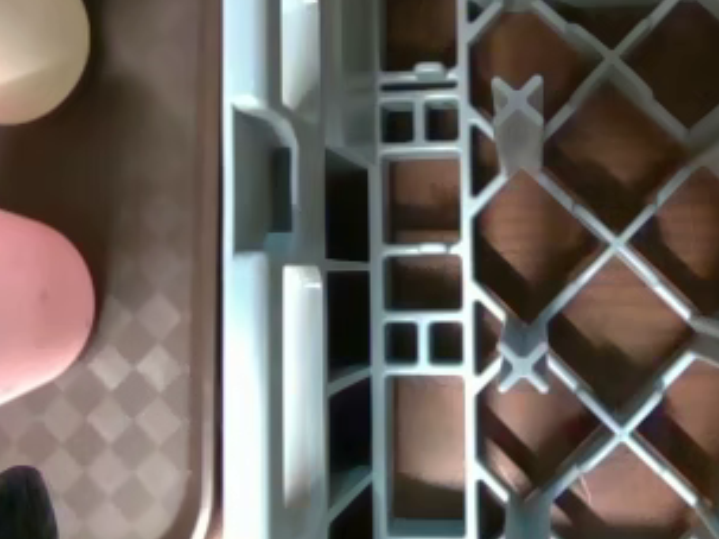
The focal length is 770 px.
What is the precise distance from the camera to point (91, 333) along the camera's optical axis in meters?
0.269

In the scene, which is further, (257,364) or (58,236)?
(58,236)

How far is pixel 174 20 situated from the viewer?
26.4 centimetres

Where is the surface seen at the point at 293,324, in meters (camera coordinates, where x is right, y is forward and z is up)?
(-0.015, 0.181, -0.012)

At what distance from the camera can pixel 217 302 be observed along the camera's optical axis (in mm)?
256

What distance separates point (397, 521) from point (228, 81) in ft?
0.495

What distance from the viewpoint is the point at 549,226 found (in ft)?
0.784

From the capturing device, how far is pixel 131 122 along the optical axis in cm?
26.7

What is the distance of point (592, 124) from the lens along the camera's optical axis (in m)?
0.235

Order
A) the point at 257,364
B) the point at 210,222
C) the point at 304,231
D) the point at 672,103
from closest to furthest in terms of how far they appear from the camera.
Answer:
the point at 257,364 → the point at 304,231 → the point at 672,103 → the point at 210,222

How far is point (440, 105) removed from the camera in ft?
0.761

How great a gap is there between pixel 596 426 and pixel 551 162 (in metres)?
0.083

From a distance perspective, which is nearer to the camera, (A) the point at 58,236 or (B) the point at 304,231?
(B) the point at 304,231

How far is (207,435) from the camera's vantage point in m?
0.251

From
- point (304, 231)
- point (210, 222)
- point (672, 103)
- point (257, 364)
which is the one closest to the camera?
point (257, 364)

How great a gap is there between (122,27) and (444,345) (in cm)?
15.4

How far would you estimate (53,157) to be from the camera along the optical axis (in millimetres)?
273

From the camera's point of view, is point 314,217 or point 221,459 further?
point 221,459

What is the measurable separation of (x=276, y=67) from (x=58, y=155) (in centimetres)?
14.1

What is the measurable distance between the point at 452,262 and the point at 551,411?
0.056 meters

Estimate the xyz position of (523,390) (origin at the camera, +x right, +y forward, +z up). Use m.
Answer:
(0.052, 0.240, -0.038)

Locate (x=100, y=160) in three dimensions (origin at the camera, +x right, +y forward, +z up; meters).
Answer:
(-0.088, 0.269, 0.037)

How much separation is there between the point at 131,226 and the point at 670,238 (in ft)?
0.577
